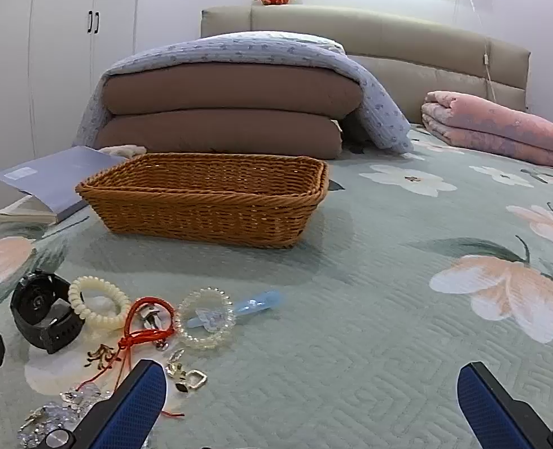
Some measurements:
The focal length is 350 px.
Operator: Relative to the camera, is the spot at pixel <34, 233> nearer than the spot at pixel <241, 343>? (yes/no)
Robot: no
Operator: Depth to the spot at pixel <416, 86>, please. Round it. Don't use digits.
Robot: one hundred sixty-one centimetres
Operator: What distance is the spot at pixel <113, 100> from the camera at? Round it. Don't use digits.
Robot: seventy-five centimetres
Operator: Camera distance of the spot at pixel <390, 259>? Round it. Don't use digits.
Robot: thirty-four centimetres
